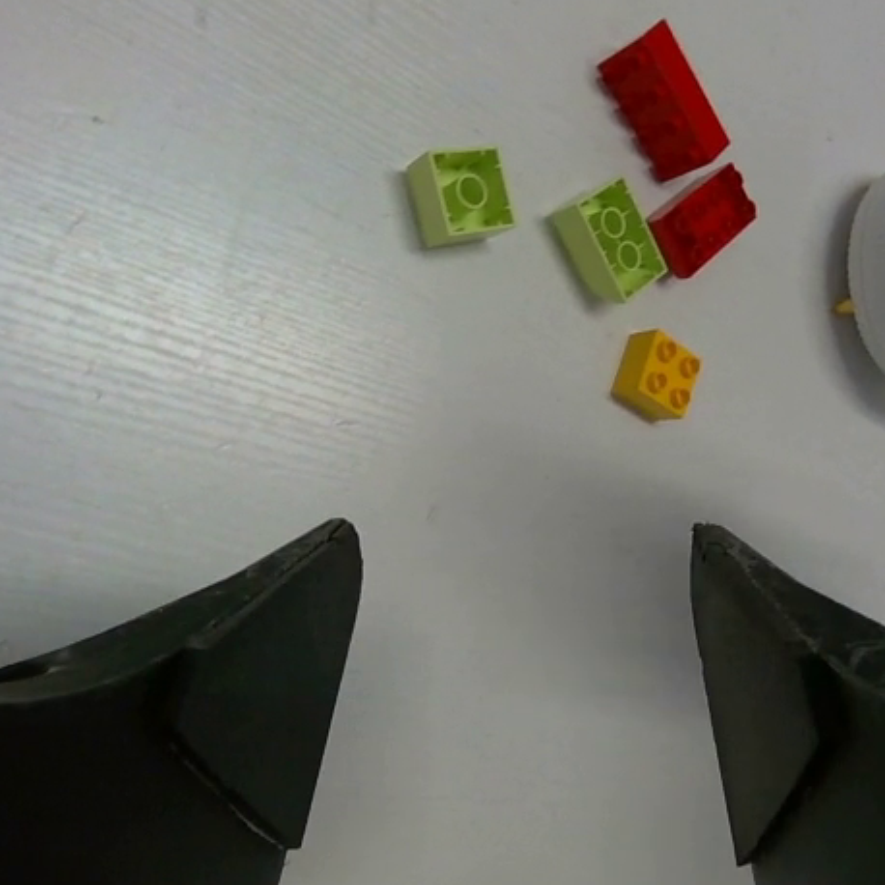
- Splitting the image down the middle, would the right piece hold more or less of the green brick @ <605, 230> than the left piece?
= more
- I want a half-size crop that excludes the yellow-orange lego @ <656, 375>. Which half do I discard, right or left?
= right
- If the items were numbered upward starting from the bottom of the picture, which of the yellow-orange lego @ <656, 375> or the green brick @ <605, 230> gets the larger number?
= the green brick
